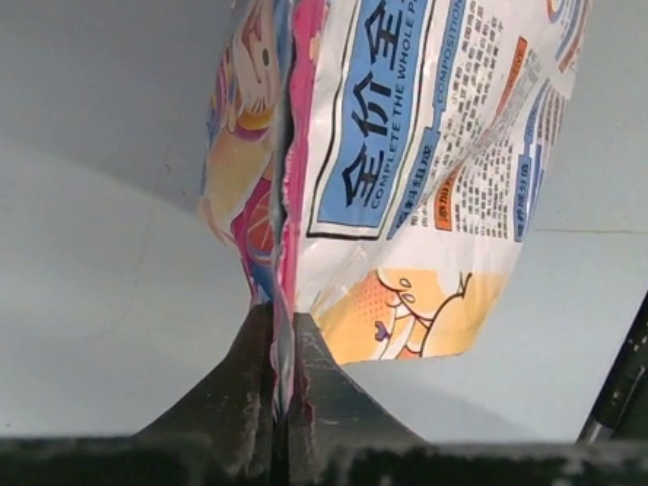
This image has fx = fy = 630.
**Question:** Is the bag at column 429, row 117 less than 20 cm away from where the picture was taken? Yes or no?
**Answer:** Yes.

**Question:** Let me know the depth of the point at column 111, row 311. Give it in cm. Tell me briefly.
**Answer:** The point at column 111, row 311 appears at a camera distance of 43 cm.

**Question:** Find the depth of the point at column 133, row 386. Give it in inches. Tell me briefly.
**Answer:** The point at column 133, row 386 lies at roughly 17 in from the camera.

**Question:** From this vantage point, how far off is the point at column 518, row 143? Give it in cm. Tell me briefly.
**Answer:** The point at column 518, row 143 has a depth from the camera of 25 cm.

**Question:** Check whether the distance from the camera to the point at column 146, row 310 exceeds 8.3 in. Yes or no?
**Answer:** Yes.

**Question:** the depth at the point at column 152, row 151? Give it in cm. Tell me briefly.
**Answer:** The distance from the camera to the point at column 152, row 151 is 42 cm.

